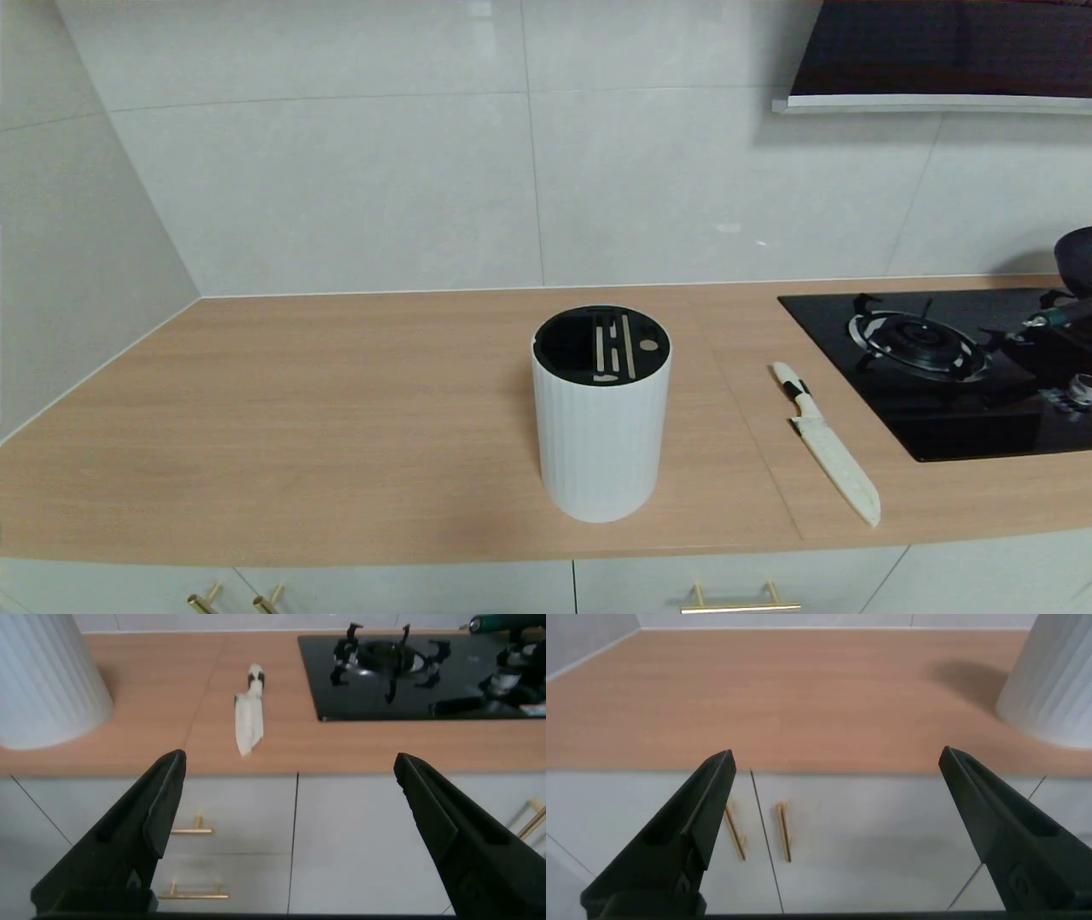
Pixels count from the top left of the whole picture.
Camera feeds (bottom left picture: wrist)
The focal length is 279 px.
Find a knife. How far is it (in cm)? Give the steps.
Pixel: (249, 710)
Edge pixels: (234, 709), (261, 709)
Apparent span = 261 - 234 = 27 px
Actual span ≈ 4.1 cm
Depth = focal length · actual span / apparent span = 279 · 4.1 / 27 = 42.4 cm
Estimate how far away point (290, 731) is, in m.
0.39
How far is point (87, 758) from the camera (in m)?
0.35
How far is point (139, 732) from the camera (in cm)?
39.0
